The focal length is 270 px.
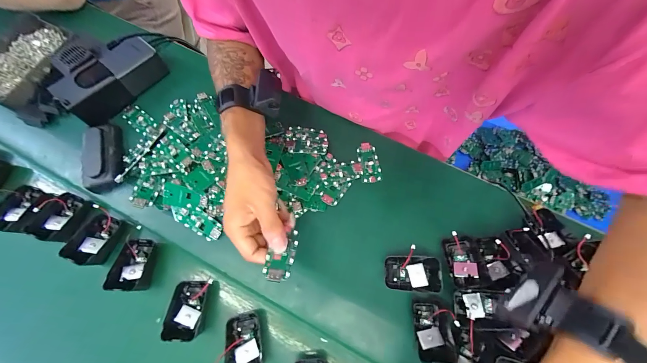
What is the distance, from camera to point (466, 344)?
0.332m

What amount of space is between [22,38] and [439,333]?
2.692 ft

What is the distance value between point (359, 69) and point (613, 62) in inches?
7.81

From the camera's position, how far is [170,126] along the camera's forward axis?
1.409 feet

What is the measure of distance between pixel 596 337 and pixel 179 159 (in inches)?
19.00

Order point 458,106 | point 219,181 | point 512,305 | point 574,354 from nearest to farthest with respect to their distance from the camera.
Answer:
point 574,354, point 512,305, point 458,106, point 219,181

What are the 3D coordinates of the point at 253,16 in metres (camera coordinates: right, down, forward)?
(-0.083, -0.195, 0.324)

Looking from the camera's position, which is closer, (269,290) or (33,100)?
(269,290)

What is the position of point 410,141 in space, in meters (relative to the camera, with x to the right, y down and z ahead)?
(0.147, -0.068, 0.463)

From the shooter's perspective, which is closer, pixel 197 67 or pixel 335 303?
pixel 335 303

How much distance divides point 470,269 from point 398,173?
0.168 m

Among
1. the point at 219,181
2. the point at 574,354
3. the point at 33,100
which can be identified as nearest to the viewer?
the point at 574,354

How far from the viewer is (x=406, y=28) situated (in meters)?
0.232

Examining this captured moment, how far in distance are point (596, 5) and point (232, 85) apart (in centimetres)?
33.8

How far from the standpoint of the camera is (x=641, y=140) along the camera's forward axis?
19.4cm

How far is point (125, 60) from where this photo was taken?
1.451ft

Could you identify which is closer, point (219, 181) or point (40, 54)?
point (219, 181)

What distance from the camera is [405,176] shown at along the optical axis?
43.3 centimetres

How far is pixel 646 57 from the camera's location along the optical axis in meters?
0.171

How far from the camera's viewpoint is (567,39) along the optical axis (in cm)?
19.9

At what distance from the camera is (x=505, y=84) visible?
256mm

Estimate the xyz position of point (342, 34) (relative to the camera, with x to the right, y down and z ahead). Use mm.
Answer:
(18, -142, 264)

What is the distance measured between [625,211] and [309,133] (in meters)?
0.369
